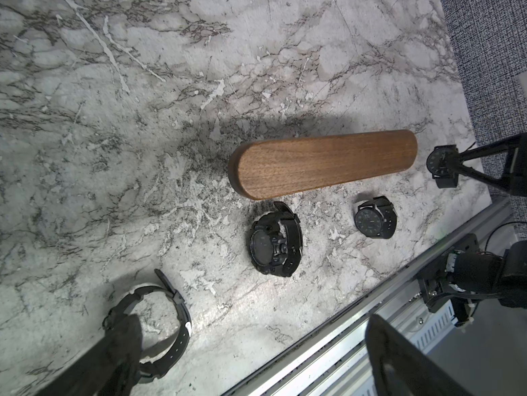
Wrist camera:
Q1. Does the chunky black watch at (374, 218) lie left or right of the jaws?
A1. Right.

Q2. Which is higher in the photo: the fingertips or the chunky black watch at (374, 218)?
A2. The chunky black watch at (374, 218).

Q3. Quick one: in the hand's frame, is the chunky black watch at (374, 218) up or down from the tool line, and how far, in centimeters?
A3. 8.3 centimeters down.

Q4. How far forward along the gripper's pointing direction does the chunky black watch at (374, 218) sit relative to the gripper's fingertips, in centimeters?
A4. 21.0 centimeters.

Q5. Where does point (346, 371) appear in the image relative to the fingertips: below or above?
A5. Below.

